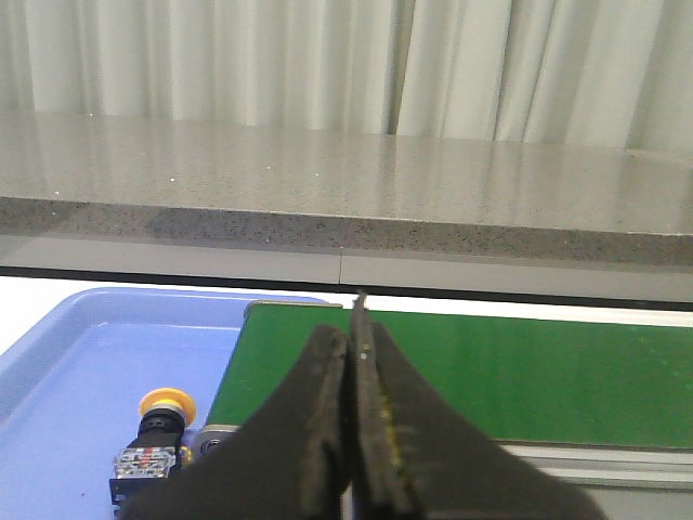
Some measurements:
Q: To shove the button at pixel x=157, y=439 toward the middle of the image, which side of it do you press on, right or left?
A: left
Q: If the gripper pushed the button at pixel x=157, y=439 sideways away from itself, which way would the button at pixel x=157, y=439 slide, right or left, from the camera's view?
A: left
